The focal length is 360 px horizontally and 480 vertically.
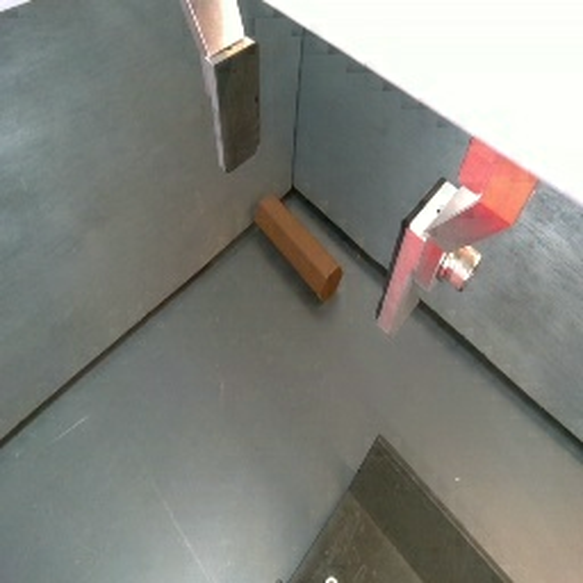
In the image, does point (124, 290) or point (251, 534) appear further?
point (124, 290)

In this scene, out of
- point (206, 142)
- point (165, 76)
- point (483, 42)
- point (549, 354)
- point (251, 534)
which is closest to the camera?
point (483, 42)

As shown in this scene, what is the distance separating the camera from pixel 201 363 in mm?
316

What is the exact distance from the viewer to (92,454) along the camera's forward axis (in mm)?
279

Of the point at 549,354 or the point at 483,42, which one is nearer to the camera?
the point at 483,42

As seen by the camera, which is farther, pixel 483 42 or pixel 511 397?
pixel 511 397

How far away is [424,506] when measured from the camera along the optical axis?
0.761 ft

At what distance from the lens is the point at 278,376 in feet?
1.019

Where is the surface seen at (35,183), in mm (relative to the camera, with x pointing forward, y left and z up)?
(280, 198, 66)

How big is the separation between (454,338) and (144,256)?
0.291 metres

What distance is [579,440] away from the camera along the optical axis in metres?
0.285

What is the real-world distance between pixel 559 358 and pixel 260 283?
0.259 metres

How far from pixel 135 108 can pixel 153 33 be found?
0.055 meters

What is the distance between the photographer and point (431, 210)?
0.107 m

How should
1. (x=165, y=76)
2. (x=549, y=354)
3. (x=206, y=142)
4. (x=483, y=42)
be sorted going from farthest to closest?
(x=206, y=142) → (x=165, y=76) → (x=549, y=354) → (x=483, y=42)

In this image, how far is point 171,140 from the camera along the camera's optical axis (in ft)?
1.094

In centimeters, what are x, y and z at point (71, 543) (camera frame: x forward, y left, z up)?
(25.0, 15.1, -13.3)

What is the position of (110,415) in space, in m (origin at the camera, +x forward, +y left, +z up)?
(0.293, 0.144, -0.076)

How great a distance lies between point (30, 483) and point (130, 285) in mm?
137

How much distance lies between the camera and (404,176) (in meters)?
0.346

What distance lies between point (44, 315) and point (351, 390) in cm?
25.8

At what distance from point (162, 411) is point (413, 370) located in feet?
0.710

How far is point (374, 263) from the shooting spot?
0.368m
